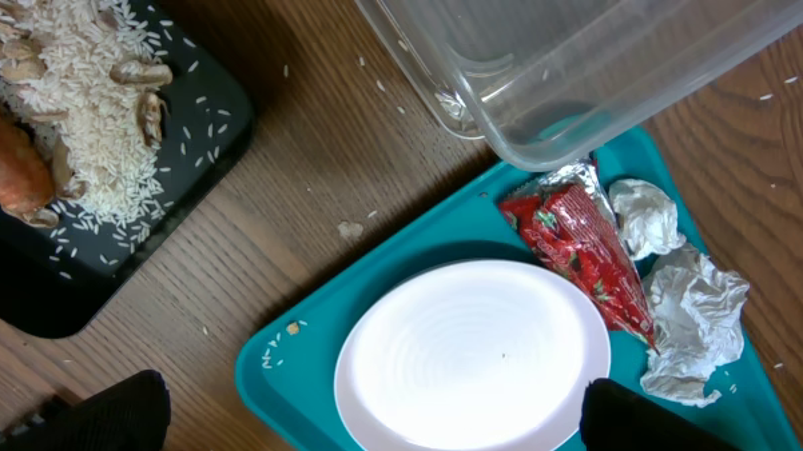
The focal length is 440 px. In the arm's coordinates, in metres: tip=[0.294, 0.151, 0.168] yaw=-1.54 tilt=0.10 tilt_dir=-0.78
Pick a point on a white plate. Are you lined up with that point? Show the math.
White plate: pixel (474, 354)
Spot straight below the gripper: (355, 185)
Gap right in the image ≈ 0.081 m
Gap up in the image ≈ -0.120 m
Image right, in the arm's axes = (cos(yaw), sin(yaw)) = (cos(-1.54), sin(-1.54)) = (0.031, -1.000)
Image up, in the arm's axes = (-sin(yaw), cos(yaw)) = (1.000, 0.031)
Move = gap right × image right + gap up × image up = 0.081 × (0.031, -1.000) + (-0.120) × (1.000, 0.031) = (-0.117, -0.085) m
Target = tip + move = (0.294, 0.151) + (-0.117, -0.085) = (0.177, 0.066) m
Distance to move = √((-0.117)² + (-0.085)²) = 0.145 m
Lined up (within 0.02 m)? 0.145 ≥ 0.02, so no
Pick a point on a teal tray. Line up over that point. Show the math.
Teal tray: pixel (462, 231)
Spot straight below the gripper: (355, 185)
Gap right in the image ≈ 0.066 m
Gap up in the image ≈ -0.029 m
Image right, in the arm's axes = (cos(yaw), sin(yaw)) = (cos(-1.54), sin(-1.54)) = (0.031, -1.000)
Image up, in the arm's axes = (-sin(yaw), cos(yaw)) = (1.000, 0.031)
Move = gap right × image right + gap up × image up = 0.066 × (0.031, -1.000) + (-0.029) × (1.000, 0.031) = (-0.027, -0.067) m
Target = tip + move = (0.294, 0.151) + (-0.027, -0.067) = (0.267, 0.084) m
Distance to move = √((-0.027)² + (-0.067)²) = 0.072 m
Already lined up (within 0.02 m)? 0.072 ≥ 0.02, so no
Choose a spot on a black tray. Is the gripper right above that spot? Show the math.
Black tray: pixel (3, 271)
Spot straight below the gripper: (355, 185)
Gap right in the image ≈ -0.205 m
Gap up in the image ≈ -0.045 m
Image right, in the arm's axes = (cos(yaw), sin(yaw)) = (cos(-1.54), sin(-1.54)) = (0.031, -1.000)
Image up, in the arm's axes = (-sin(yaw), cos(yaw)) = (1.000, 0.031)
Move = gap right × image right + gap up × image up = -0.205 × (0.031, -1.000) + (-0.045) × (1.000, 0.031) = (-0.051, 0.204) m
Target = tip + move = (0.294, 0.151) + (-0.051, 0.204) = (0.243, 0.355) m
Distance to move = √((-0.051)² + 0.204²) = 0.210 m
Lined up (within 0.02 m)? 0.210 ≥ 0.02, so no
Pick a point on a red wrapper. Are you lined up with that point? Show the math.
Red wrapper: pixel (552, 212)
Spot straight below the gripper: (355, 185)
Gap right in the image ≈ 0.109 m
Gap up in the image ≈ -0.008 m
Image right, in the arm's axes = (cos(yaw), sin(yaw)) = (cos(-1.54), sin(-1.54)) = (0.031, -1.000)
Image up, in the arm's axes = (-sin(yaw), cos(yaw)) = (1.000, 0.031)
Move = gap right × image right + gap up × image up = 0.109 × (0.031, -1.000) + (-0.008) × (1.000, 0.031) = (-0.005, -0.109) m
Target = tip + move = (0.294, 0.151) + (-0.005, -0.109) = (0.289, 0.042) m
Distance to move = √((-0.005)² + (-0.109)²) = 0.109 m
Lined up (within 0.02 m)? 0.109 ≥ 0.02, so no
